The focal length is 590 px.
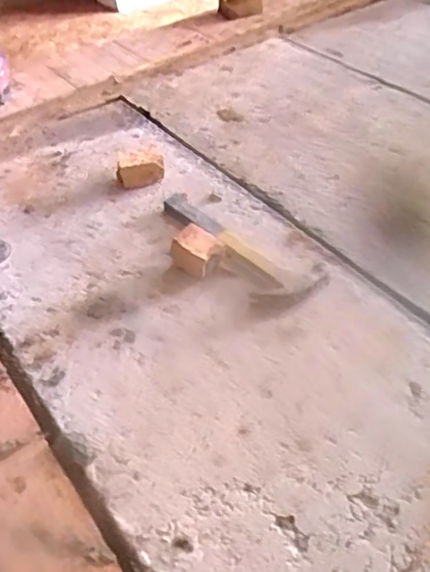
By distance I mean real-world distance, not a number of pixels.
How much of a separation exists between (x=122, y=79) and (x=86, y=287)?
2.401 ft

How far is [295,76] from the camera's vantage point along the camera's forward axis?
1467 mm

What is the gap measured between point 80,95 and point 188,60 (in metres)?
0.33

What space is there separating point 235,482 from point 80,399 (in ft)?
0.79

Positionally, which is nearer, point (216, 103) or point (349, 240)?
point (349, 240)

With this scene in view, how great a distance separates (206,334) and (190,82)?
34.07 inches

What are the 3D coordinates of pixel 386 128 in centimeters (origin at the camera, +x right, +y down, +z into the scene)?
(37.0, -34.0, 124.7)

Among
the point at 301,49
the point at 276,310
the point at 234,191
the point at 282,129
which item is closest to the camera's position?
the point at 276,310

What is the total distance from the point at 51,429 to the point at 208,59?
1150 millimetres

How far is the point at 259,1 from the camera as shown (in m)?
1.69

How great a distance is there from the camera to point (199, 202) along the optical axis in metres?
1.13

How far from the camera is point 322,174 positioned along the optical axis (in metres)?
1.14

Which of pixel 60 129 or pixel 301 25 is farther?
pixel 301 25

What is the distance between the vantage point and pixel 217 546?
0.66m

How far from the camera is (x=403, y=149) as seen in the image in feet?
3.91

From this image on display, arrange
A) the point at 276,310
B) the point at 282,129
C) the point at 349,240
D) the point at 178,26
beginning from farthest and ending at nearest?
the point at 178,26, the point at 282,129, the point at 349,240, the point at 276,310

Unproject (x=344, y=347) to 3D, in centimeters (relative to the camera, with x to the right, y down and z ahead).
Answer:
(18.4, 8.7, 84.0)

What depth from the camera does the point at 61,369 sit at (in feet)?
2.78

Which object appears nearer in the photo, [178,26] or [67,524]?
[67,524]

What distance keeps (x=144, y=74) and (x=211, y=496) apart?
110.7 cm

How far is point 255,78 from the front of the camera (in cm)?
143.0

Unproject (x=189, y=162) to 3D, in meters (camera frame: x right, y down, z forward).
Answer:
(-0.053, -0.256, 1.221)

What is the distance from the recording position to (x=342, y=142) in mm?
1219
